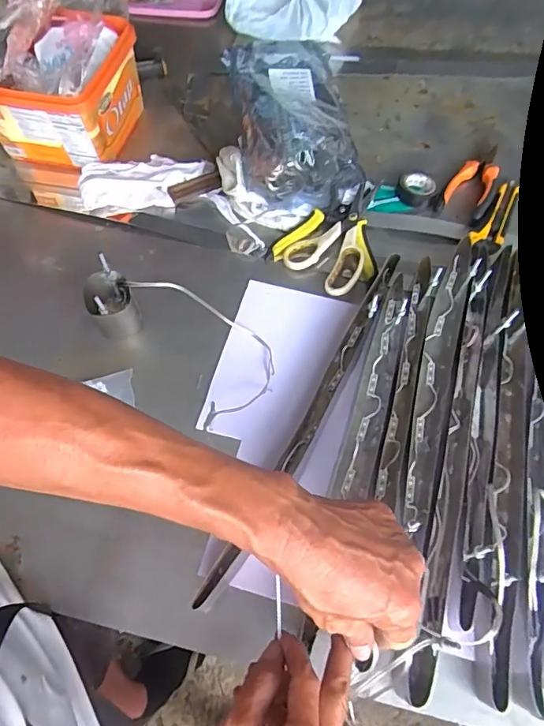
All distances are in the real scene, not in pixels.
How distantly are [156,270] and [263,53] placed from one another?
400 millimetres

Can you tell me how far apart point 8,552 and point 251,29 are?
82.4 cm

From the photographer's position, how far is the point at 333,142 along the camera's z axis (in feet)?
2.023

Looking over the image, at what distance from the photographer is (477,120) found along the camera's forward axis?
2.369ft

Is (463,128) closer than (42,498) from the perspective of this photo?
No

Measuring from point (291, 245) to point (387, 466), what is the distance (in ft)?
0.989

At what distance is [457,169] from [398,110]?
14.8 cm

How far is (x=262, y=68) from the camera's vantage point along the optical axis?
0.757 m

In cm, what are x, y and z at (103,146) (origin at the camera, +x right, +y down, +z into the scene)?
(-23.6, -30.4, 67.1)

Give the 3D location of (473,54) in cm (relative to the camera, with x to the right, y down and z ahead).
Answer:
(33.4, -51.1, 79.3)

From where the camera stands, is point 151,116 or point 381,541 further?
point 151,116

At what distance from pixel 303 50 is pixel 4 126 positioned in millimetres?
456

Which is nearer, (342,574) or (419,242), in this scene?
(342,574)

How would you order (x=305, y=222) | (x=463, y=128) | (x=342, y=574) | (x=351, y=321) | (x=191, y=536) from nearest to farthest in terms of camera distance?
(x=342, y=574)
(x=191, y=536)
(x=351, y=321)
(x=305, y=222)
(x=463, y=128)

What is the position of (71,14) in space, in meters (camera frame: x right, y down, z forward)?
(-0.276, -0.478, 0.656)

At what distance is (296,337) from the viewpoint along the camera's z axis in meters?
0.554

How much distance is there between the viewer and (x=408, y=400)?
513mm

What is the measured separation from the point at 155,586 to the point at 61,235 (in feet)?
1.560

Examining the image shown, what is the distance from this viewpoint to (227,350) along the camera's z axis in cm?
54.7

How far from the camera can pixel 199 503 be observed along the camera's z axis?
274mm

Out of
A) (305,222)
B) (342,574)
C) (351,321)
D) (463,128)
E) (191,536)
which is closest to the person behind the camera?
(342,574)

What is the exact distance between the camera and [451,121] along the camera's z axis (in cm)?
72.9

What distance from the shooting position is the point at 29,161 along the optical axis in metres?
0.715
